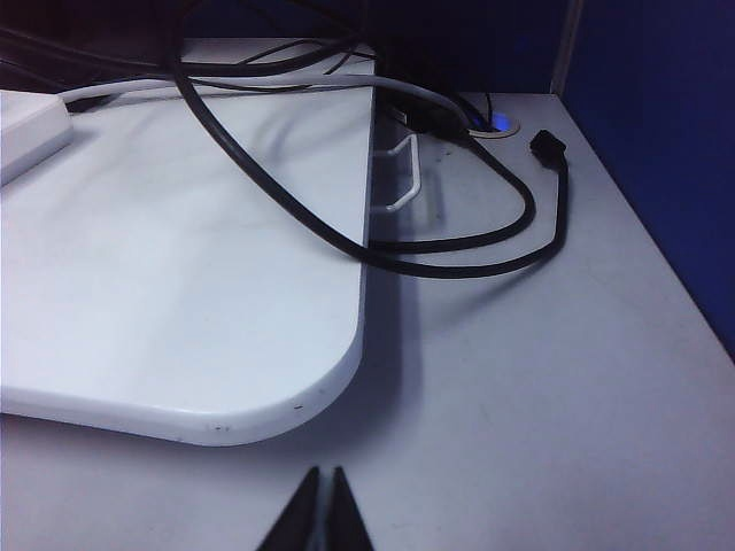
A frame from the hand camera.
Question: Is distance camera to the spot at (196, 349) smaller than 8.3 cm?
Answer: nope

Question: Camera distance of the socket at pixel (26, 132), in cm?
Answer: 29.4

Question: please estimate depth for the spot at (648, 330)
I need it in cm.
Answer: 29.4

